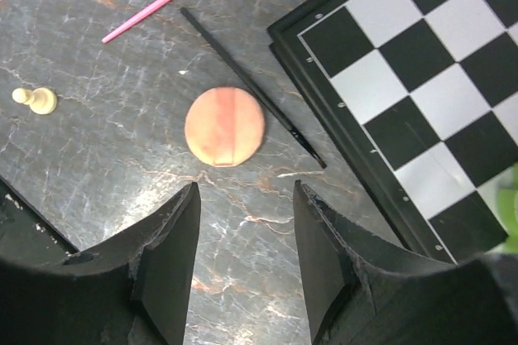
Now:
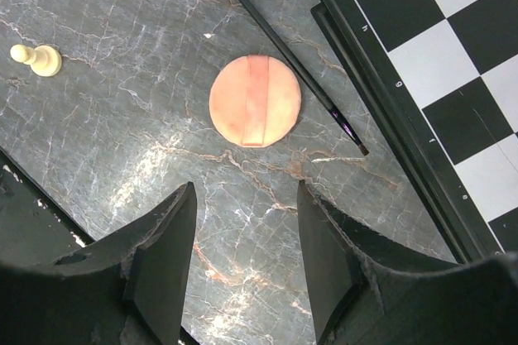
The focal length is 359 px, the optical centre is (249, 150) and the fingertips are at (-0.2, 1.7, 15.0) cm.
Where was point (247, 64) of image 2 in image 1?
[216, 94]
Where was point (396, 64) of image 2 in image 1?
[337, 88]
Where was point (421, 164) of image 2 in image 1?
[364, 172]
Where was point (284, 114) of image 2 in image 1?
[251, 136]
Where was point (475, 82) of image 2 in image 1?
[405, 100]
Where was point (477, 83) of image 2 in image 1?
[406, 100]
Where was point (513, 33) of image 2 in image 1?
[432, 58]
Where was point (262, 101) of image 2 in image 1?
[230, 126]
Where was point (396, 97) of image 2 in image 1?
[339, 116]
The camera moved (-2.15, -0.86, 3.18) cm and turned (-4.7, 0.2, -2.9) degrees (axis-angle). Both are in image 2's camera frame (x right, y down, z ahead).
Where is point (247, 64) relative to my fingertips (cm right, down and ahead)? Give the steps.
Same point in image 1: (216, 94)
Lens distortion: small
Corrected for the turn = (216, 94) rotated by (4.7, -0.2, 2.9) degrees = (218, 62)
Disparity in x = 218 - 247 = -29 px
Pixels from centre = 218 - 249 = -31 px
Depth = (focal length * move right - pixels from centre * move ahead) / disparity = (359 * (-2.15) - (-31) * 3.18) / (-29) = (-771.85 - (-98.58)) / (-29) = -673.27 / (-29) = 23.2 cm
Right of the camera = (x - centre x) * depth / focal length = (247 - 249) * 23.2 / 359 = -0.1 cm
Down from the camera = (y - centre y) * depth / focal length = (64 - 150) * 23.2 / 359 = -5.6 cm
From the fingertips = (right, down, depth) - fingertips = (-0.1, -5.6, 23.2) - (-0.2, 1.7, 15.0) = (0.1, -7.3, 8.2) cm
Between the fingers? no
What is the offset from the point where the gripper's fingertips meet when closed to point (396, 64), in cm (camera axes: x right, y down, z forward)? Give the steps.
Same point in image 1: (337, 88)
Lens distortion: small
Corrected for the turn = (337, 88) rotated by (4.7, -0.2, 2.9) degrees = (341, 62)
Disparity in x = 341 - 396 = -55 px
Pixels from centre = 341 - 249 = 92 px
Depth = (focal length * move right - pixels from centre * move ahead) / disparity = (359 * (-2.15) - 92 * 3.18) / (-55) = (-771.85 - 292.56) / (-55) = -1064.41 / (-55) = 19.4 cm
Right of the camera = (x - centre x) * depth / focal length = (396 - 249) * 19.4 / 359 = 7.9 cm
Down from the camera = (y - centre y) * depth / focal length = (64 - 150) * 19.4 / 359 = -4.6 cm
From the fingertips = (right, down, depth) - fingertips = (7.9, -4.6, 19.4) - (-0.2, 1.7, 15.0) = (8.1, -6.3, 4.4) cm
Between the fingers? no
